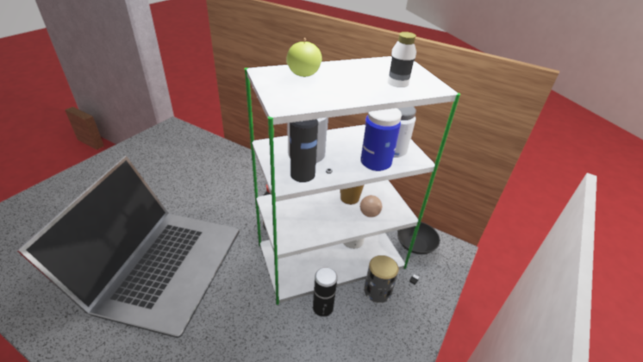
So how far away from us is the jar at pixel 380,139 in this picture (centimeters)?
=> It's roughly 74.4 centimetres from the lens.
Distance to point 247,59 exceeds distance to the can at pixel 381,278 by how much (centimeters)?
=> Approximately 72.5 centimetres.
Given the bowl at pixel 422,240 and the ball at pixel 371,206, return the one farther from the camera.
=> The bowl sits farther back.
Distance from camera to point 508,327: does it exceed 70 centimetres? True or false?
=> true
Please tell me whether point 457,166 or point 353,111 is farther from the camera.
=> Point 457,166.
I'd like the distance from the camera to point 401,138. (in centimeters)
=> Somewhere near 80.7 centimetres.
please estimate depth for point 281,265
(in centimeters)
=> It's 102.7 centimetres away.
